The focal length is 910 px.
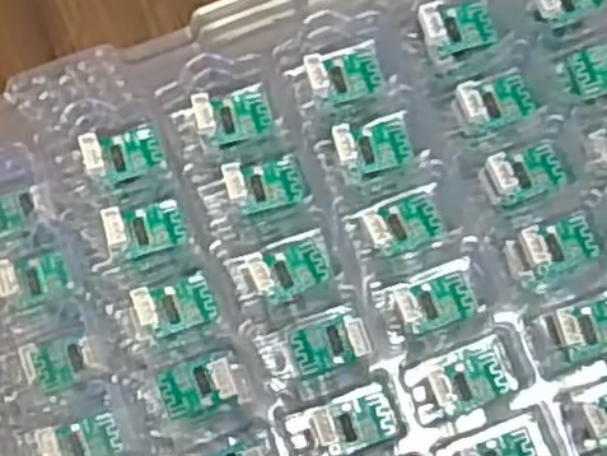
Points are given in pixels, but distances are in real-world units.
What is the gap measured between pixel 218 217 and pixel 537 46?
0.133 metres

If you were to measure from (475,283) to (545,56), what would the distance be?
8.9 cm

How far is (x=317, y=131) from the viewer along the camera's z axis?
33.9 cm

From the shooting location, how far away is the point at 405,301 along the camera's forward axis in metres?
0.312

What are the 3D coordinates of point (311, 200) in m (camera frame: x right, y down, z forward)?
(0.003, -0.009, 0.332)

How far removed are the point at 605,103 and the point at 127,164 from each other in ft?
0.575

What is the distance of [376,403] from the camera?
0.310m

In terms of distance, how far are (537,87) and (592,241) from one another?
61mm

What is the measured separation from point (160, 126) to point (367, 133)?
74mm

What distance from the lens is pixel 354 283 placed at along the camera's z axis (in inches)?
12.70

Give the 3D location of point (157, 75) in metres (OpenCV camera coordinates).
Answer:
(-0.054, -0.055, 0.349)

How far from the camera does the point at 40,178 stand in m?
0.339

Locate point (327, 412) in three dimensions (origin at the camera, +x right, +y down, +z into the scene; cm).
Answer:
(0.8, 6.4, 31.0)

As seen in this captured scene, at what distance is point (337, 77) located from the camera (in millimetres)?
342

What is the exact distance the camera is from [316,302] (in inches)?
12.63

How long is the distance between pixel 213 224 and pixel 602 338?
0.143 m

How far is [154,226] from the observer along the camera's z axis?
0.332 metres

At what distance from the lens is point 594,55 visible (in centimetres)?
33.8
